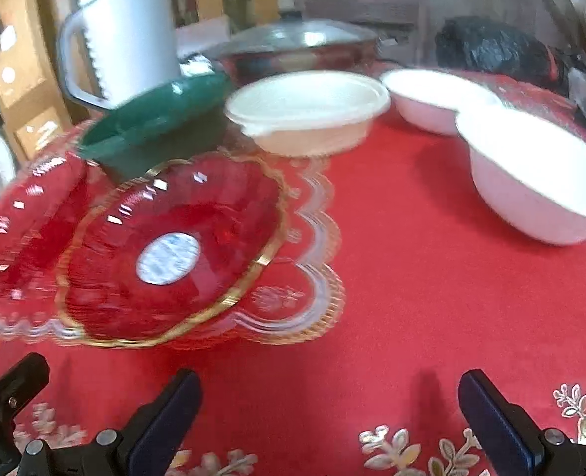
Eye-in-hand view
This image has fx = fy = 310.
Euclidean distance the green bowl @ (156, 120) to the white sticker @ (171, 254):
0.114 m
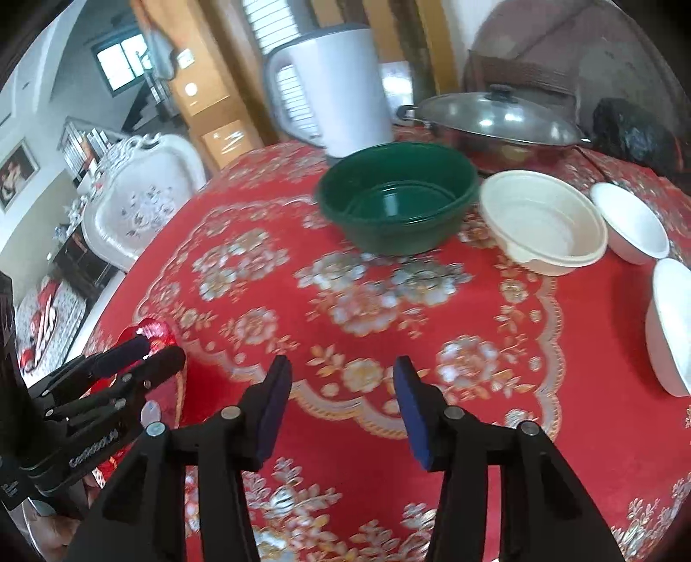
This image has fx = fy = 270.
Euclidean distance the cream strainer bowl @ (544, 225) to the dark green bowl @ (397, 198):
0.188 m
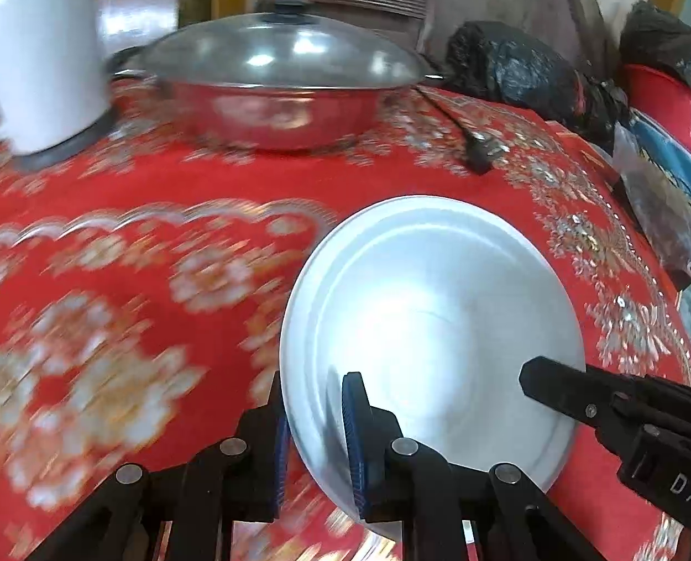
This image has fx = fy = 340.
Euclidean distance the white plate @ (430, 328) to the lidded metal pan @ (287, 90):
0.165 m
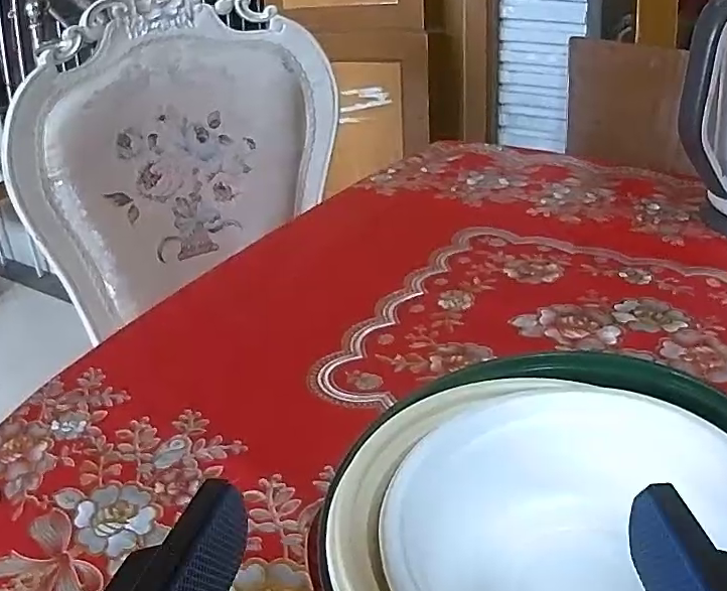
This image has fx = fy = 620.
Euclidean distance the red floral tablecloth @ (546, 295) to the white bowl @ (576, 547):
0.276 m
